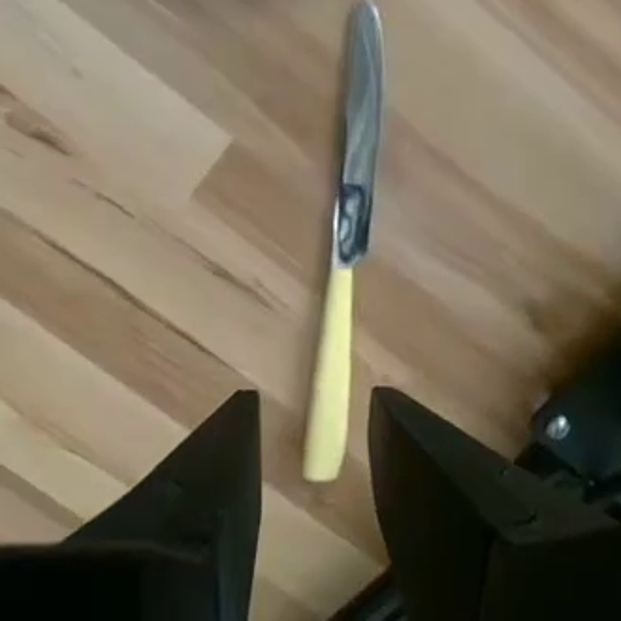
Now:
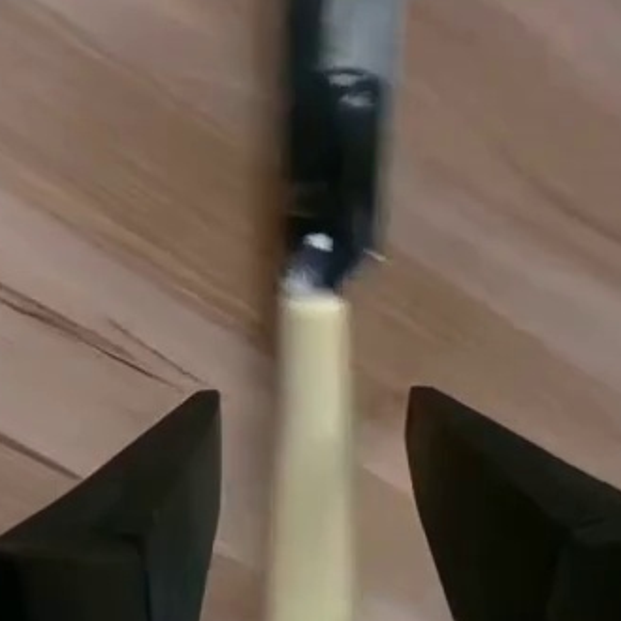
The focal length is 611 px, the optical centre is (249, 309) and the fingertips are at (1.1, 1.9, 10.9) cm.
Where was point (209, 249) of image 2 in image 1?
[303, 249]
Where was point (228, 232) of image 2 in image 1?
[311, 241]
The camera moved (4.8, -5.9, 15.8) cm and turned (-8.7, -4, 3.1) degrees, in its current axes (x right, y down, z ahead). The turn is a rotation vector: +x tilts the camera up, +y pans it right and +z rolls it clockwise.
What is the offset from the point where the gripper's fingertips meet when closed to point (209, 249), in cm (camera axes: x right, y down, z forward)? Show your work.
Same point in image 1: (303, 249)
Lens distortion: small
Corrected for the turn = (303, 249) rotated by (8.7, 4, -3.1) degrees = (342, 148)
Parallax in x = 342 - 209 = 133 px
Pixels from centre = 342 - 249 = 93 px
Depth = (focal length × move right - pixels from centre × move ahead) / parallax = (611 × 4.8 - 93 × 15.8) / 133 = (2932.8 - 1469.4) / 133 = 1463.4 / 133 = 11.0 cm
Right of the camera = (x - centre x) × depth / focal length = (209 - 249) × 11.0 / 611 = -0.7 cm
Down from the camera = (y - centre y) × depth / focal length = (249 - 309) × 11.0 / 611 = -1.1 cm
Offset = (right, down, depth) - fingertips = (-0.7, -1.1, 11.0) - (1.1, 1.9, 10.9) = (-1.8, -3.0, 0.1) cm
Between the fingers? no
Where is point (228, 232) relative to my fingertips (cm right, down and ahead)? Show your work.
Same point in image 1: (311, 241)
Lens distortion: small
Corrected for the turn = (311, 241) rotated by (8.7, 4, -3.1) degrees = (351, 139)
Parallax in x = 351 - 228 = 123 px
Pixels from centre = 351 - 249 = 102 px
Depth = (focal length × move right - pixels from centre × move ahead) / parallax = (611 × 4.8 - 102 × 15.8) / 123 = (2932.8 - 1611.6) / 123 = 1321.2 / 123 = 10.7 cm
Right of the camera = (x - centre x) × depth / focal length = (228 - 249) × 10.7 / 611 = -0.4 cm
Down from the camera = (y - centre y) × depth / focal length = (232 - 309) × 10.7 / 611 = -1.3 cm
Offset = (right, down, depth) - fingertips = (-0.4, -1.3, 10.7) - (1.1, 1.9, 10.9) = (-1.5, -3.2, -0.2) cm
Between the fingers? no
